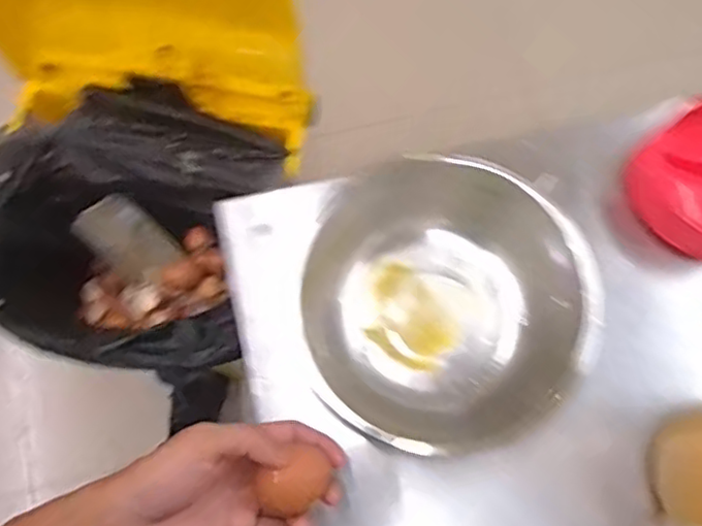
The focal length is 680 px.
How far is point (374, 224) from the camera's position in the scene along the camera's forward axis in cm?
52.8

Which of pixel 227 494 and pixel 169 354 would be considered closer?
pixel 227 494

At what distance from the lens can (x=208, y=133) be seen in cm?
93.7

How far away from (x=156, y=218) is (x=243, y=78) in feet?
0.920

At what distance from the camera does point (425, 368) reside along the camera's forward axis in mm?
536

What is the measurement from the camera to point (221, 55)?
866 millimetres

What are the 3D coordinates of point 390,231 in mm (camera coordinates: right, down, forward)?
(31, -24, 530)

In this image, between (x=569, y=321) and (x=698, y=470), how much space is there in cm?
12.6

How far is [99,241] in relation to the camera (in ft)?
3.305

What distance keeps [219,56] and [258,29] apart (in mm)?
72

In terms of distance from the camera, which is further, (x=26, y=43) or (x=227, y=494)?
(x=26, y=43)

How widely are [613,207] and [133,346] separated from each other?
58.6cm

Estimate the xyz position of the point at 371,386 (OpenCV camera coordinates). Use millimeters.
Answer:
(16, 96, 531)

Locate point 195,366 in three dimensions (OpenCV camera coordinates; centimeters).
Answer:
(-19.5, 13.1, 85.4)

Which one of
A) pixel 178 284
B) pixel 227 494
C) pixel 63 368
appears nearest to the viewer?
pixel 227 494

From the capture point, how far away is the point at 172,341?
0.862 metres

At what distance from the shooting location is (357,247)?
534 mm

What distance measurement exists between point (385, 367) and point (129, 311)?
0.633 meters

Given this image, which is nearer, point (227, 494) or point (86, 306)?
point (227, 494)

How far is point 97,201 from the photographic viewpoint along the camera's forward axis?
3.214 feet

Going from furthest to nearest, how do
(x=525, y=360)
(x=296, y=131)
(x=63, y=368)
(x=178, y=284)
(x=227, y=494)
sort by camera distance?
(x=178, y=284)
(x=296, y=131)
(x=63, y=368)
(x=525, y=360)
(x=227, y=494)

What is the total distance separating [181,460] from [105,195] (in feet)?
2.234

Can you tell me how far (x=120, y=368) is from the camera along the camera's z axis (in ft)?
2.786
